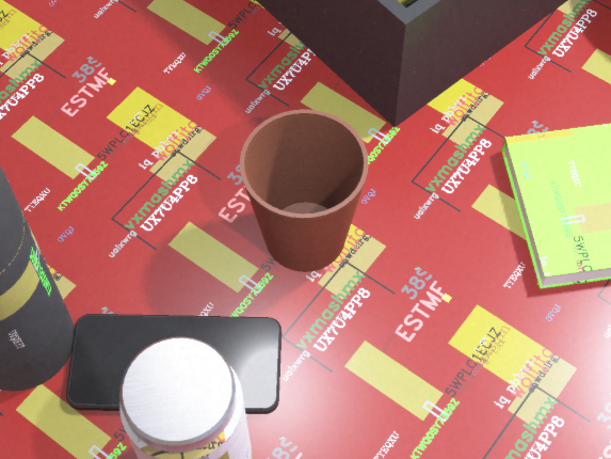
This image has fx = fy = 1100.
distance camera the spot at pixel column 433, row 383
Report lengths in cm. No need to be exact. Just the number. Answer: 74
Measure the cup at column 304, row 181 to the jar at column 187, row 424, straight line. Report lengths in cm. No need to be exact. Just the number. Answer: 25
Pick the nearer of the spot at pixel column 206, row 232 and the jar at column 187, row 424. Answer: jar at column 187, row 424
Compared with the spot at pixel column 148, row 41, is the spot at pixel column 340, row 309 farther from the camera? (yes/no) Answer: no
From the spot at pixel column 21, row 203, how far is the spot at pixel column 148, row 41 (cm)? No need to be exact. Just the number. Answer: 17
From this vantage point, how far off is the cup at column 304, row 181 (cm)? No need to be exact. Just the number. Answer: 79
